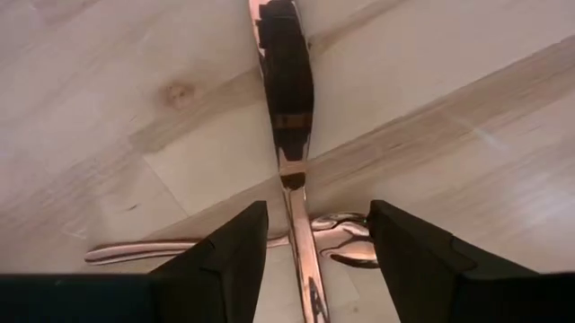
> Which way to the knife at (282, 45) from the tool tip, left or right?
Left
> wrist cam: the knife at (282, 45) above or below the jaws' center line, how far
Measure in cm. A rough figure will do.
Up 6 centimetres
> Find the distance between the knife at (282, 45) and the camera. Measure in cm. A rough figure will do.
About 11 centimetres
